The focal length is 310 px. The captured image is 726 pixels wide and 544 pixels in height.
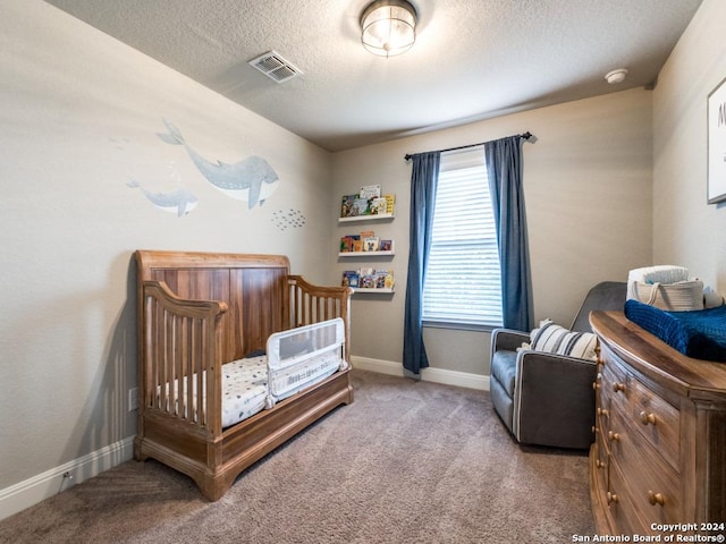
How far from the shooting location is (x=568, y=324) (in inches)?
99.6

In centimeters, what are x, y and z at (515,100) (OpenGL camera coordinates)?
(122, 137, -249)

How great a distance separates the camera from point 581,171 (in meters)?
2.49

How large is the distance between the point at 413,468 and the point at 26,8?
9.92ft

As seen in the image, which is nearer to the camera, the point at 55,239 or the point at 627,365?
the point at 627,365

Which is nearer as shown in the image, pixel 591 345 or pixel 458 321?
pixel 591 345

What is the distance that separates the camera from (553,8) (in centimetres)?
159

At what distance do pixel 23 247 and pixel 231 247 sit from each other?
1.16 meters

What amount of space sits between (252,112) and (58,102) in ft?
4.34

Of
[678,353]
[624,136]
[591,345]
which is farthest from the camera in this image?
[624,136]

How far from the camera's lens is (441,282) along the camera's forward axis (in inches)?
121

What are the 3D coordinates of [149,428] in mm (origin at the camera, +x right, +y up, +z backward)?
(-1226, -901, -1792)

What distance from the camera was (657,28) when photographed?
5.64 ft

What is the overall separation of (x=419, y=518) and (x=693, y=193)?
7.13ft

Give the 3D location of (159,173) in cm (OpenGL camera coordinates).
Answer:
(-131, 63, -202)

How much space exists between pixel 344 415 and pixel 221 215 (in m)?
1.79

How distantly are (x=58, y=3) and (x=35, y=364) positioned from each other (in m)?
1.80

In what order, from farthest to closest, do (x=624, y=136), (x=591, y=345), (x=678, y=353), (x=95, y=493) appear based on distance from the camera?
1. (x=624, y=136)
2. (x=591, y=345)
3. (x=95, y=493)
4. (x=678, y=353)

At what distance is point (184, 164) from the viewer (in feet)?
7.08

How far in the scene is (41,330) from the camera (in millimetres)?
1536

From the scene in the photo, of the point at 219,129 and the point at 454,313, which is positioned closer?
the point at 219,129

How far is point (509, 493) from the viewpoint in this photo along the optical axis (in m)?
1.51

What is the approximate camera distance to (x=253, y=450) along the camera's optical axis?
66.7 inches
